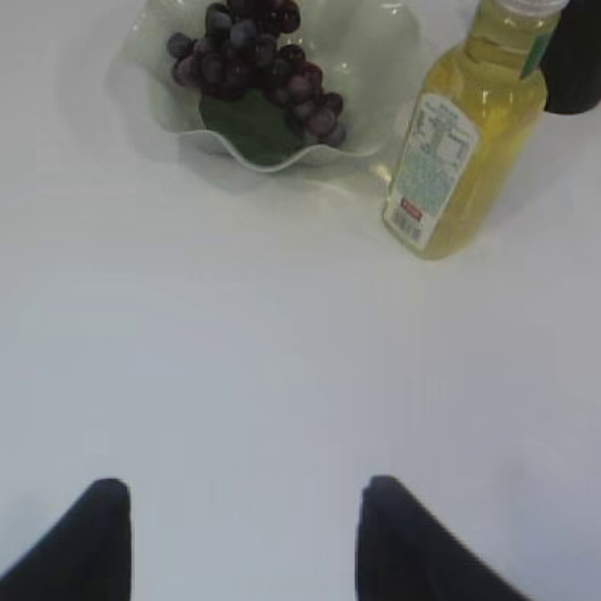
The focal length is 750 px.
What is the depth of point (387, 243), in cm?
52.4
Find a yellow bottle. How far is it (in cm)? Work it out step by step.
Location: (484, 92)
Edges: (424, 85), (525, 139)
Size in the image = √((525 - 424)² + (139 - 85)²) = 115 px
Real size ≈ 6.5 cm
Depth = focal length × real size / size in the image = 750 × 6.5 / 115 = 42.4 cm
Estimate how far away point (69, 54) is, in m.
0.61
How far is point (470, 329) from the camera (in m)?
0.49
